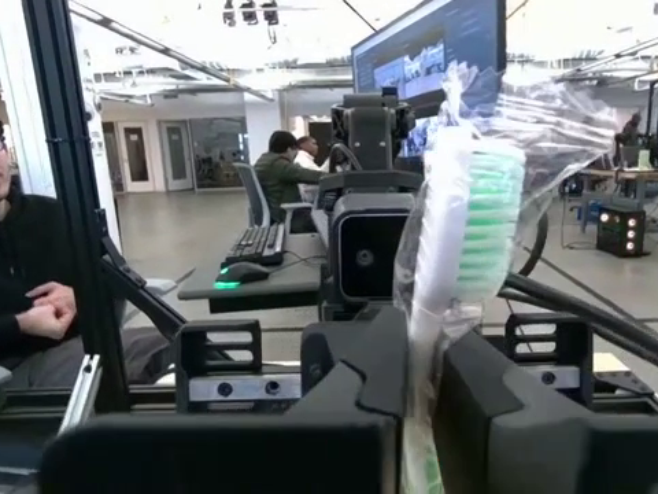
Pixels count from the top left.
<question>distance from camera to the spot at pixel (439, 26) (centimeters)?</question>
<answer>93.7</answer>
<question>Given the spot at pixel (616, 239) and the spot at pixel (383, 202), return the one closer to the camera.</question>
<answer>spot at pixel (383, 202)</answer>
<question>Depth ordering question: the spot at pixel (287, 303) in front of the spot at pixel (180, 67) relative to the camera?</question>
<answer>yes</answer>
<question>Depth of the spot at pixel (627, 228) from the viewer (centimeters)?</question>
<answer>422.5</answer>
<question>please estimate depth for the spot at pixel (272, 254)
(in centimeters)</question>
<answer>115.2</answer>
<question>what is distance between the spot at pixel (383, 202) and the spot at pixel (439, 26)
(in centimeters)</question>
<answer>87.5</answer>
